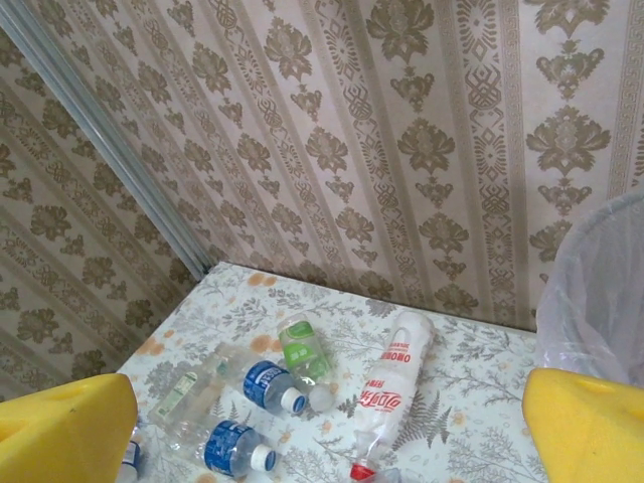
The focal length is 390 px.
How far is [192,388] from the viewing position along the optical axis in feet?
2.028

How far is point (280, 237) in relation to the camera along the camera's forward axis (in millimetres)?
752

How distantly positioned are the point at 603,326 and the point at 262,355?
51.8 centimetres

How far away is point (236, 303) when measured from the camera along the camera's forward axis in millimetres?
820

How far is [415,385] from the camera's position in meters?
0.511

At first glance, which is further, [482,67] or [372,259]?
[372,259]

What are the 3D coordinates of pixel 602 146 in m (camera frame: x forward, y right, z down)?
(0.359, 0.256, -0.088)

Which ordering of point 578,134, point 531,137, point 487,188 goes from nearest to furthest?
point 578,134 → point 531,137 → point 487,188

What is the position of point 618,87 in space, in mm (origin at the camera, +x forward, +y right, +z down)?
(322, 243, -128)

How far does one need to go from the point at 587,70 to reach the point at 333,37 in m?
0.242

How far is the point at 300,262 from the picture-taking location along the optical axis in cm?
77.4

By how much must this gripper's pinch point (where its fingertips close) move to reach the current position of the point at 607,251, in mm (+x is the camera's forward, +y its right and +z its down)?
(216, 224, -28)

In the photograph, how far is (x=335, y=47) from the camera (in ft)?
1.393

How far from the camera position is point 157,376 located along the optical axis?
29.07 inches

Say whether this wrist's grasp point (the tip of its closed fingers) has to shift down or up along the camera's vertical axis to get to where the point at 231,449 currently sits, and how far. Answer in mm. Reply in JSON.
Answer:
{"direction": "down", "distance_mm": 237}

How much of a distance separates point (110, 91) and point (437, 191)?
1.958 ft

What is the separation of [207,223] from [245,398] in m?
0.393

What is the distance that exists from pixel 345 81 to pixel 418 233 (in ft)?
0.761

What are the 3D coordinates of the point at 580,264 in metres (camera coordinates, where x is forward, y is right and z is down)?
(0.281, 0.184, 0.017)

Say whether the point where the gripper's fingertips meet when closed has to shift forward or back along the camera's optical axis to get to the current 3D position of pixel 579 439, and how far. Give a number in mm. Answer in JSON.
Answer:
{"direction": "back", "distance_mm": 18}

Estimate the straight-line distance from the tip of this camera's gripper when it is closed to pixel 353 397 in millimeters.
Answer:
519

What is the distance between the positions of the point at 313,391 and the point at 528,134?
423 mm

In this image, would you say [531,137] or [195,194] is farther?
[195,194]

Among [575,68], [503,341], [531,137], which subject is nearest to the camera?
[575,68]

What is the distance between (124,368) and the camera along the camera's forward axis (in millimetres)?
788

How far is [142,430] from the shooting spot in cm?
65.8

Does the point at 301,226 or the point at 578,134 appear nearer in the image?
the point at 578,134
